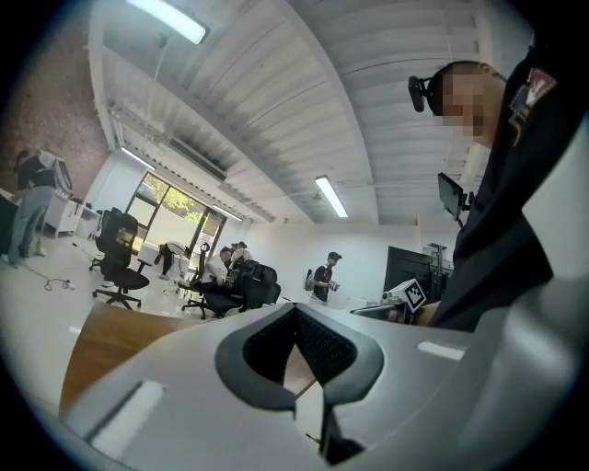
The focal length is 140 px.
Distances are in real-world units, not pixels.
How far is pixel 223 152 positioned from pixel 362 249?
369.5 cm

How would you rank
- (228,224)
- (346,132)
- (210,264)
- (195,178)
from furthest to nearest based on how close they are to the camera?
(228,224), (195,178), (210,264), (346,132)

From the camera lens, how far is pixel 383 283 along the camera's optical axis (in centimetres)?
257.1

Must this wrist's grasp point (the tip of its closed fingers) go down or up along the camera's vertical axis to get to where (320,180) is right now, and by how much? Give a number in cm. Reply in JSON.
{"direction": "up", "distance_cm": 84.4}

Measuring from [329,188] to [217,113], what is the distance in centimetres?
208.8

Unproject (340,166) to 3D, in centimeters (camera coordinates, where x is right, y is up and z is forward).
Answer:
(75.9, 111.2, 208.8)

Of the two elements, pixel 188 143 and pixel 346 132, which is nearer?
pixel 346 132

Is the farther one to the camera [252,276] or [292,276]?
[292,276]

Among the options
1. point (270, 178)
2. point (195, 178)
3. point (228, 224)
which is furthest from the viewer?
point (228, 224)

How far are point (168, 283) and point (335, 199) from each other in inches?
155.54

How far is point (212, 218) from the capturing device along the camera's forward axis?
4.983 m

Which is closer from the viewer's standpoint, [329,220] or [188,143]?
[188,143]

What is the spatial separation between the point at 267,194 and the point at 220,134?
200.7 cm

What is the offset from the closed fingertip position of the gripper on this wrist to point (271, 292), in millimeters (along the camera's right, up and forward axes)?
(-252, -567, 1314)

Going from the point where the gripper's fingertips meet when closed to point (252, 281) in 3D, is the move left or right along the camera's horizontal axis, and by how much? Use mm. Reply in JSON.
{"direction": "left", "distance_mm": 482}

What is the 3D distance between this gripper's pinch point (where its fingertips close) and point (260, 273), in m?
1.478

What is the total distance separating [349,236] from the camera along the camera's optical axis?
11.055 feet

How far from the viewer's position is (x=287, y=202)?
3741 millimetres

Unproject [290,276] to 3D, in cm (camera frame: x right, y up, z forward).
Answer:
(-12.0, -117.8, 380.8)

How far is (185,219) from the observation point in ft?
14.033

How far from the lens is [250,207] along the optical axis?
4.355 meters

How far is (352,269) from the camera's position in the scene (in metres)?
3.022

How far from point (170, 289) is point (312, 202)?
12.418ft

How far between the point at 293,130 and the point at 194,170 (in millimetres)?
2358

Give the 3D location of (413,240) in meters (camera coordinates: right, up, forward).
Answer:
(2.611, -0.131, 2.506)

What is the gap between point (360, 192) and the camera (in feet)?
8.140

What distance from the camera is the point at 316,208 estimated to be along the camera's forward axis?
11.869ft
